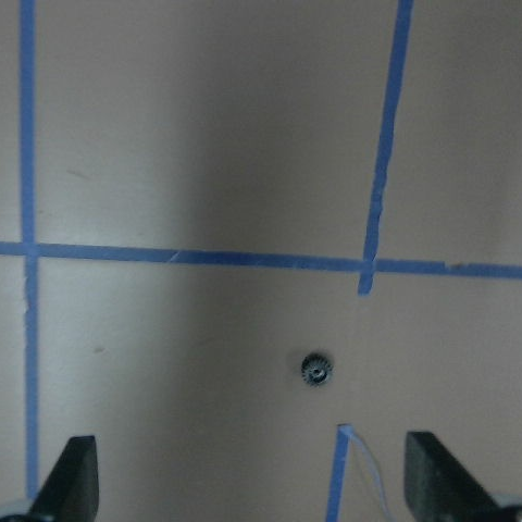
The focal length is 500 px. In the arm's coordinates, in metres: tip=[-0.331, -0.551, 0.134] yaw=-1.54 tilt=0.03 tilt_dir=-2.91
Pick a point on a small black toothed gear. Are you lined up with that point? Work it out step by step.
Small black toothed gear: at (318, 369)
Where the gripper would land: (226, 307)
Error right in the image ≈ 0.065 m
Error up in the image ≈ -0.046 m
Image right, in the arm's axes = (cos(yaw), sin(yaw)) = (cos(-1.54), sin(-1.54)) = (0.031, -1.000)
Image up, in the arm's axes = (-sin(yaw), cos(yaw)) = (1.000, 0.031)
Move = error right × image right + error up × image up = 0.065 × (0.031, -1.000) + (-0.046) × (1.000, 0.031) = (-0.044, -0.066) m
New position = tip + move = (-0.331, -0.551) + (-0.044, -0.066) = (-0.375, -0.617) m
Length of the move = √((-0.044)² + (-0.066)²) = 0.079 m
Lined up (within 0.02 m)? 0.079 ≥ 0.02, so no
